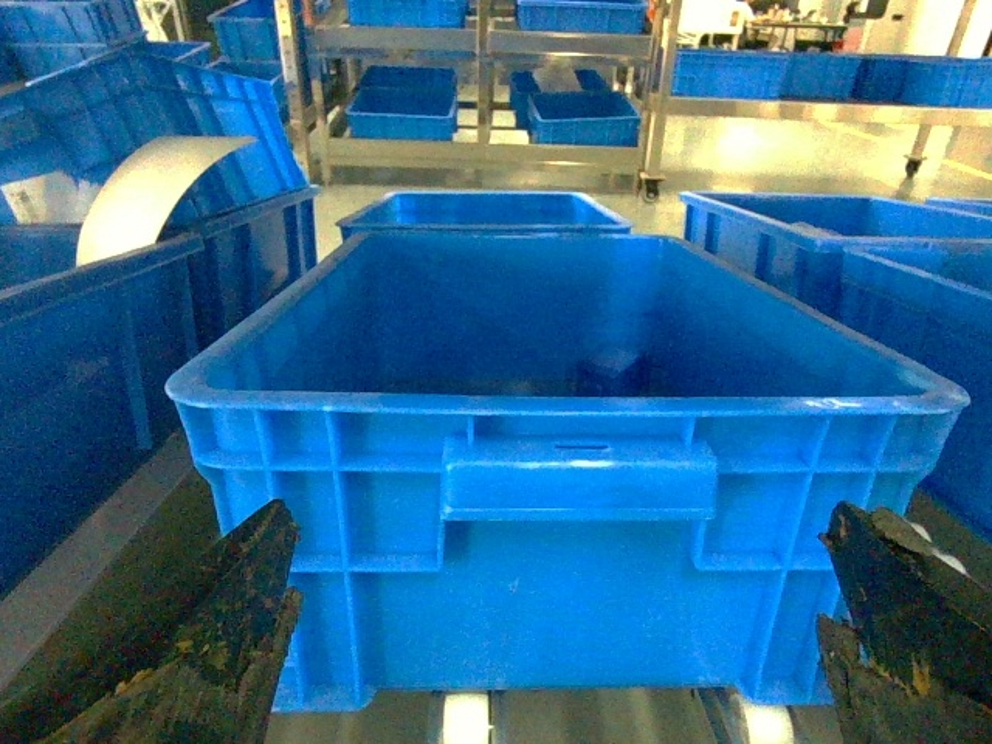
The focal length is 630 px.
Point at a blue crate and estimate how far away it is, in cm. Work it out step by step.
Pixel: (518, 430)
Edges: (203, 474), (933, 463)
Apparent size = sqrt((933 - 203)^2 + (474 - 463)^2) = 730 px
Real size ≈ 29.1 cm
Depth = focal length * real size / apparent size = 630 * 29.1 / 730 = 25.1 cm
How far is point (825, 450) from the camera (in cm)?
24.6
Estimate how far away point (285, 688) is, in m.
0.28
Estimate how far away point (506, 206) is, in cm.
102.5
